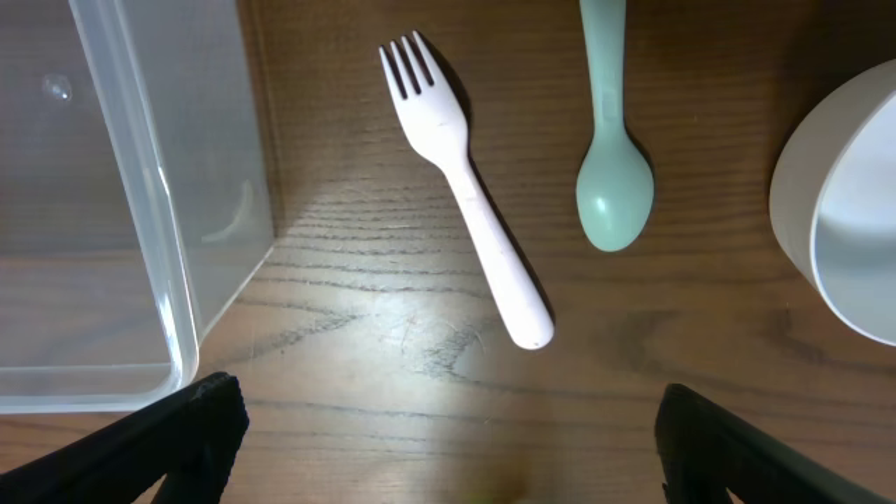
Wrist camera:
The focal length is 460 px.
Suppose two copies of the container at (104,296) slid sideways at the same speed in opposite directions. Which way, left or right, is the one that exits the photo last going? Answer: Right
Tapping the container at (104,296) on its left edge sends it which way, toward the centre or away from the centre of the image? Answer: Toward the centre
